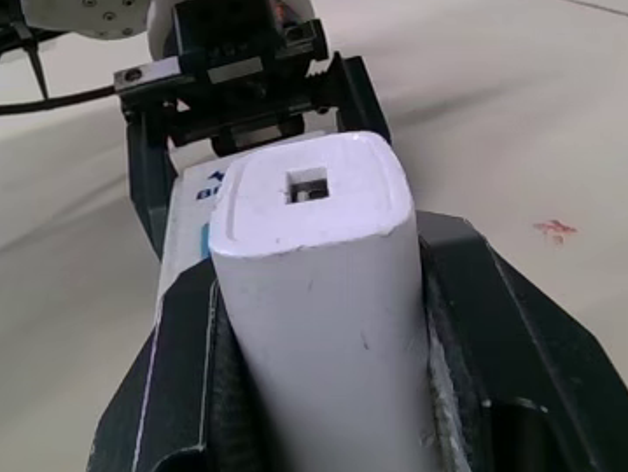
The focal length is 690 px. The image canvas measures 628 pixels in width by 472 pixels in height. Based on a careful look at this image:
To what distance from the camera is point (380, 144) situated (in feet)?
0.28

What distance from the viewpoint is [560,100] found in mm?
273

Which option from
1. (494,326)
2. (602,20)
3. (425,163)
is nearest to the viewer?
(494,326)

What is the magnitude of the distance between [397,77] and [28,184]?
0.651ft

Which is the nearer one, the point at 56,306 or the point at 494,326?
the point at 494,326

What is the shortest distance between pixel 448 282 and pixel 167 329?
0.03 m

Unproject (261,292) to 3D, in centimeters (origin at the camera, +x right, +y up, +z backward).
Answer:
(-0.5, -0.6, -7.1)

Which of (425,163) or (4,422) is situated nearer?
(4,422)

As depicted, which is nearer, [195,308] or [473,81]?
[195,308]

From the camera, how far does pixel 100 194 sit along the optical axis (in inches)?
12.66

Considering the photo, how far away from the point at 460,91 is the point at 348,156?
23.4 cm

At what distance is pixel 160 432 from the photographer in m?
0.06

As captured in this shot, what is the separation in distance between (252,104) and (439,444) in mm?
182

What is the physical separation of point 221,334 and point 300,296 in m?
0.01

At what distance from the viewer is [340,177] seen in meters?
0.08

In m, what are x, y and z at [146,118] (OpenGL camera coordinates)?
(-0.058, 0.041, -0.234)

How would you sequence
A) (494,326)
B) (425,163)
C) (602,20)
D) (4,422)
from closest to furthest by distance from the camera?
(494,326), (4,422), (425,163), (602,20)

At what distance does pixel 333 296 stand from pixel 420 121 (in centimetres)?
22.9

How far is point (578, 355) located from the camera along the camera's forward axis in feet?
0.22

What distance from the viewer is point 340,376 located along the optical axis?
2.90 inches

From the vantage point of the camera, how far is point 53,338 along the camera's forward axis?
0.745 ft

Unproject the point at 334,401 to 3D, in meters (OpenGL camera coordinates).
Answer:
(0.002, -0.018, -0.075)

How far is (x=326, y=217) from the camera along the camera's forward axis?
73 millimetres
